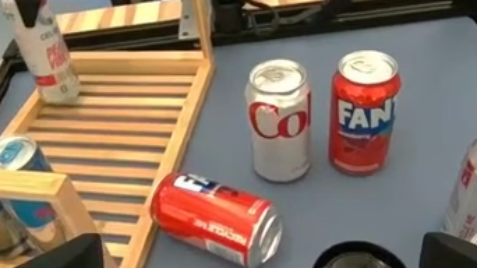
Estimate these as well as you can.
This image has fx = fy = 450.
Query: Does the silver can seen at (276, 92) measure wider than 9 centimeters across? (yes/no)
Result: no
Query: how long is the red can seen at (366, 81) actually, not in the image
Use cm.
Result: I make the red can seen at (366, 81) about 12.5 centimeters.
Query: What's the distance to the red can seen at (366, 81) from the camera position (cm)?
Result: That's 41.2 centimeters.
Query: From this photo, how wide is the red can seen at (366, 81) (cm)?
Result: I'd put it at 6.1 centimeters.
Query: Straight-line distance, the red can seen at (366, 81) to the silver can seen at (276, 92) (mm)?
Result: It's about 82 millimeters.
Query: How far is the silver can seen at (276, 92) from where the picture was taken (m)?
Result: The depth is 0.418 meters.
